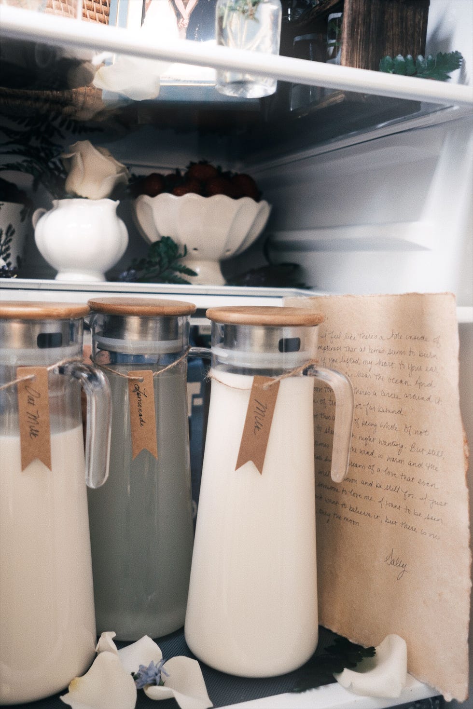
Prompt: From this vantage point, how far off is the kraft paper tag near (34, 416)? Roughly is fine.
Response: 662 millimetres

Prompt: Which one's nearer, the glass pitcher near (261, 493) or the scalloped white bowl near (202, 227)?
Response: the glass pitcher

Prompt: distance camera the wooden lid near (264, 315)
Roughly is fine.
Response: 699 millimetres

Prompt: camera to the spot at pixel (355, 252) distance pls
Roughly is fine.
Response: 962 millimetres

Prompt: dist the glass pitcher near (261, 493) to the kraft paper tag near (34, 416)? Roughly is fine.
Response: 195 millimetres

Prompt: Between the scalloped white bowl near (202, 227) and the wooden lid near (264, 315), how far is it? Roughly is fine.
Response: 286 millimetres

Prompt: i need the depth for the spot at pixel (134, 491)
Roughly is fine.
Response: 757 millimetres

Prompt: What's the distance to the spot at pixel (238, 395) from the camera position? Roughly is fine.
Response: 717 millimetres

